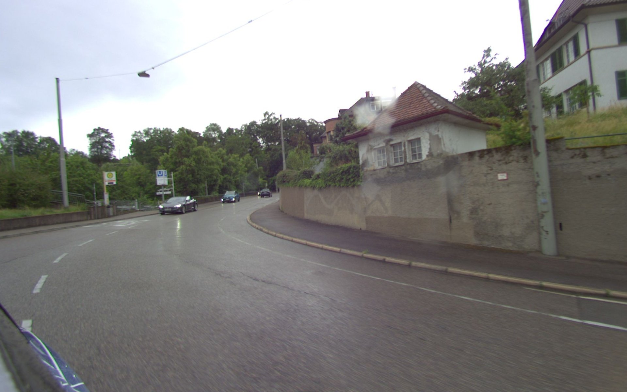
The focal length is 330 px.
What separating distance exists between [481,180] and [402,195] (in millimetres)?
2674

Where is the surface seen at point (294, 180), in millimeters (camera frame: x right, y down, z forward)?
(-848, -822, 18840)

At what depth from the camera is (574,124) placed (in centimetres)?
1261

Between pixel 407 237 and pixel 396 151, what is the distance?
3124 mm

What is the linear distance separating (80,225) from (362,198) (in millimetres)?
15884

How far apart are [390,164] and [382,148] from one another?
0.77 m

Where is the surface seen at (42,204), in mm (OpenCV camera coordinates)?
(-16478, 559, 20183)

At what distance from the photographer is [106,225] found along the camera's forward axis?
19.6 metres

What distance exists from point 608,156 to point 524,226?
2.53 metres

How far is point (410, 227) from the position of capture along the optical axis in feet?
38.1

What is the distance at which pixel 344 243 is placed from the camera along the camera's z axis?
10.9m

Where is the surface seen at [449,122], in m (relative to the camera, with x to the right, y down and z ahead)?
(4.77, -2.40, 11.03)

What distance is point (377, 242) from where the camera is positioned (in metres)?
10.8

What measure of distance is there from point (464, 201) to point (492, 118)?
3.07 metres

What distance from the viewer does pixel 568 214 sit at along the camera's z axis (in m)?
8.62

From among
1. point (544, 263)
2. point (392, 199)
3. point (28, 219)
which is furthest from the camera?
point (28, 219)

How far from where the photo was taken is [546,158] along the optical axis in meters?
8.60

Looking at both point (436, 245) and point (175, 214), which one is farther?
point (175, 214)

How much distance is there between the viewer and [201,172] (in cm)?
4444

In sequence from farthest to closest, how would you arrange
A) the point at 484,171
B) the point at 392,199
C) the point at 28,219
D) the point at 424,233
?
the point at 28,219 → the point at 392,199 → the point at 424,233 → the point at 484,171

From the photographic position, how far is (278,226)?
15.6 m

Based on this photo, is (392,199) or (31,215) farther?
(31,215)

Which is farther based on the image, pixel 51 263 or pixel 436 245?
pixel 436 245
